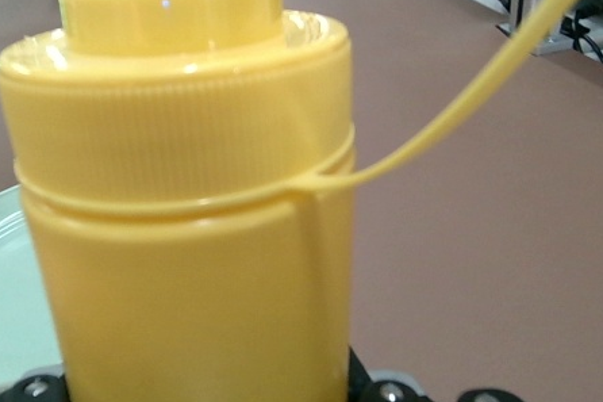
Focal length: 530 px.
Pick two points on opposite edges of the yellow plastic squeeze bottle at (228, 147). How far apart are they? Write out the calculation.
Actual size ≈ 5.4 cm
Endpoints: (14, 147), (352, 147)
Apparent size = 352 − 14 = 338 px
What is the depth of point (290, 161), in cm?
7.9
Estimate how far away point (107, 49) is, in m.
0.074
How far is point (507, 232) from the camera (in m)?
0.326
